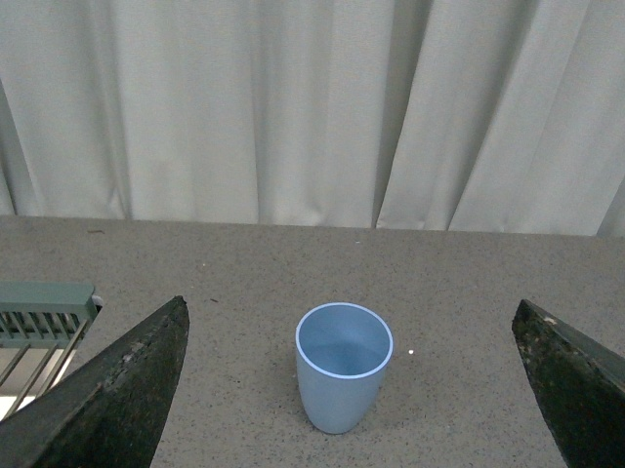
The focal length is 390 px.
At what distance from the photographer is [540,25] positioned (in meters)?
0.488

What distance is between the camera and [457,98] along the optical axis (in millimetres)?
555

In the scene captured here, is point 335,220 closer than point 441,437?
No

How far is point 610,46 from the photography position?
519 mm

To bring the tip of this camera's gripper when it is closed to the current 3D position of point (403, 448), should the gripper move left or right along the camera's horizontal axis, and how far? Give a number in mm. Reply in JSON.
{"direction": "right", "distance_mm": 75}

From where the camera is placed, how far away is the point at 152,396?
82 mm

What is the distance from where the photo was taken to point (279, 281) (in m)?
0.537

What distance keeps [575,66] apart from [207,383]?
62.8 cm

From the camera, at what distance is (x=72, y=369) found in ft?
1.338

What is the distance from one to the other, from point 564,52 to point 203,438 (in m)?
0.629

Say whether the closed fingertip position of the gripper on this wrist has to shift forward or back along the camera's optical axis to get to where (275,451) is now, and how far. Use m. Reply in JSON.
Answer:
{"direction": "forward", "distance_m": 0.244}

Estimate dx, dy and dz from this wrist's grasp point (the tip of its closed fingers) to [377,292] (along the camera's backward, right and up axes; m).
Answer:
(-0.430, 0.080, -0.050)

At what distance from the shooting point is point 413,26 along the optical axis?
0.507 metres

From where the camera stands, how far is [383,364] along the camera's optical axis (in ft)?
0.987

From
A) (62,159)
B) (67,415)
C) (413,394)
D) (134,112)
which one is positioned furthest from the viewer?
(62,159)

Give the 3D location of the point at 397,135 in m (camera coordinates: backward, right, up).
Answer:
(-0.584, 0.128, 0.157)

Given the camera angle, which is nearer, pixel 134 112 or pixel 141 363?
pixel 141 363

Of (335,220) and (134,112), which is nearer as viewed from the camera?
(134,112)

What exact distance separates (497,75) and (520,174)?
0.159m

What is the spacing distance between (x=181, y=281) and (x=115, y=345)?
1.542ft

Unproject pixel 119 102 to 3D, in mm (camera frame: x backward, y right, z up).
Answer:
(-545, -272, 193)

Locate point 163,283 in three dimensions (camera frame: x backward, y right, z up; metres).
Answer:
(-0.521, -0.199, -0.058)

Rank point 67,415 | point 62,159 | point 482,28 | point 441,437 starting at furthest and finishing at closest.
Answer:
point 62,159 > point 482,28 > point 441,437 > point 67,415

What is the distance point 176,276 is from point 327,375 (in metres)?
0.316

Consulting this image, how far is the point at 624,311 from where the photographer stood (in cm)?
53.0

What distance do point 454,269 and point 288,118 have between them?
1.091ft

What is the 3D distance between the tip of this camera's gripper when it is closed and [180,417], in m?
0.330
